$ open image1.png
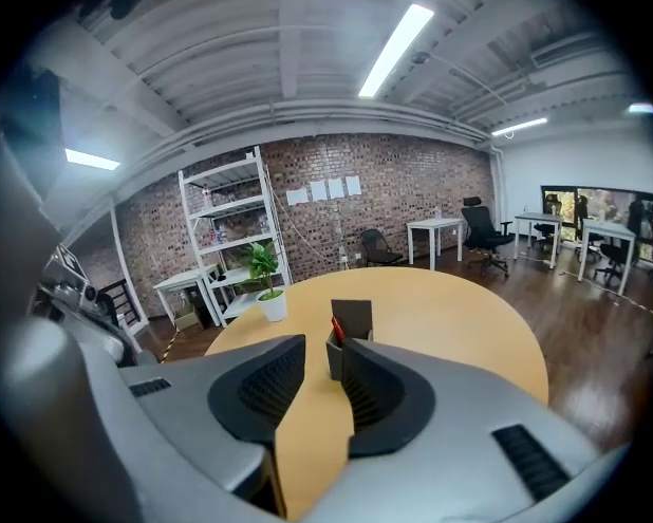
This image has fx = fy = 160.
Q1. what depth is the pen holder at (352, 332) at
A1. 0.30 meters

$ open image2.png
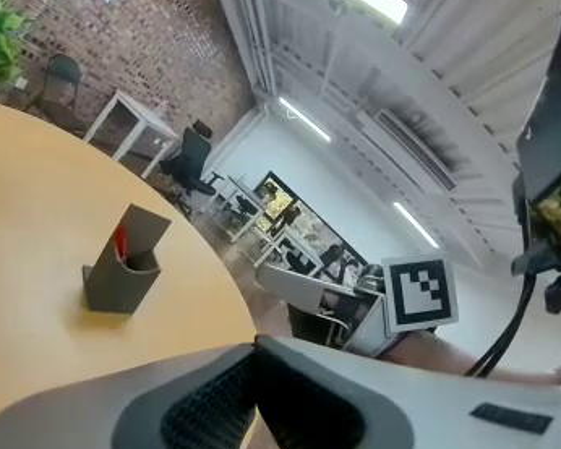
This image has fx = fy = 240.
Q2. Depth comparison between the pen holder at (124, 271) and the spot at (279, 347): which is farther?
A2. the pen holder at (124, 271)

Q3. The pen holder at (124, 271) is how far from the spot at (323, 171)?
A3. 4.53 meters

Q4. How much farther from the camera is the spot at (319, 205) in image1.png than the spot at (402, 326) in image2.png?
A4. 2.02 meters

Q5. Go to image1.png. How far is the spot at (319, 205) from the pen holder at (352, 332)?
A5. 2.14 meters

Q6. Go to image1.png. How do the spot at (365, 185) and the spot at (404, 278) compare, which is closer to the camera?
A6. the spot at (404, 278)

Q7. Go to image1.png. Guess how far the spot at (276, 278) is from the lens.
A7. 2.25 meters

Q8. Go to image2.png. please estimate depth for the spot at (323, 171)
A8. 4.58 meters

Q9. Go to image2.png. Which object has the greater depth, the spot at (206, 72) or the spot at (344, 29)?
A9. the spot at (206, 72)

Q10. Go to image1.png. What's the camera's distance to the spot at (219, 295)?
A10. 2.19 meters

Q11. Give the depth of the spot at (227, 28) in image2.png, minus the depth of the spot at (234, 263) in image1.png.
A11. 0.52 meters

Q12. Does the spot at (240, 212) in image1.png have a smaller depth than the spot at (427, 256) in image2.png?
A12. no

